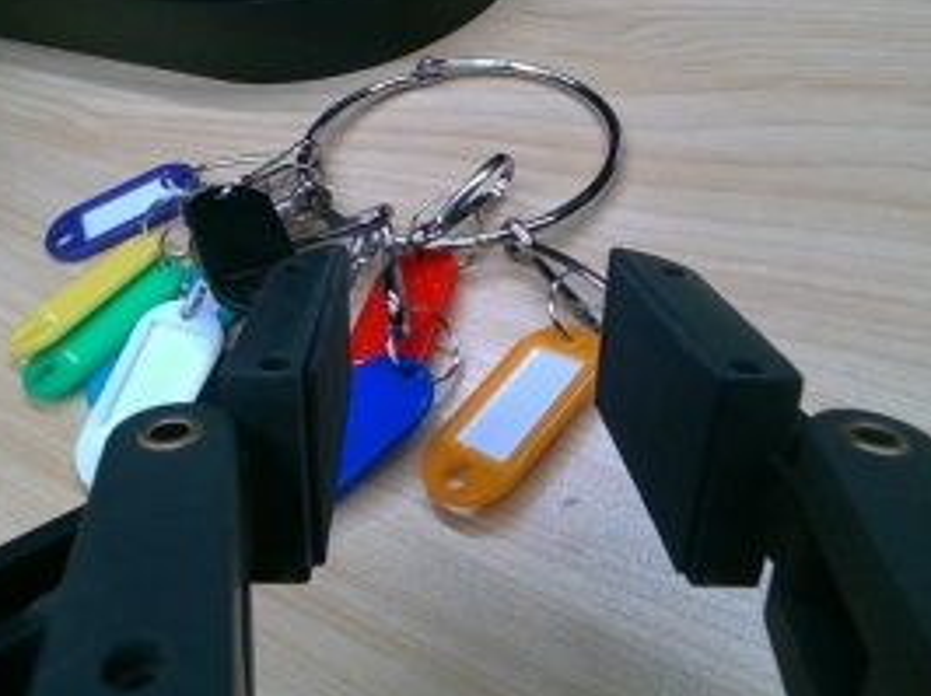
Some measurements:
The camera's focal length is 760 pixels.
Prompt: To reach the red tag at x=428, y=267, which vertical direction in the picture must the yellow tag at x=484, y=449 travel? Return JSON.
Response: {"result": "up"}

Prompt: is the blue tag at x=393, y=389 down or up from the red tag at x=428, y=267 in the photo? one word answer
Return JSON.
Response: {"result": "down"}

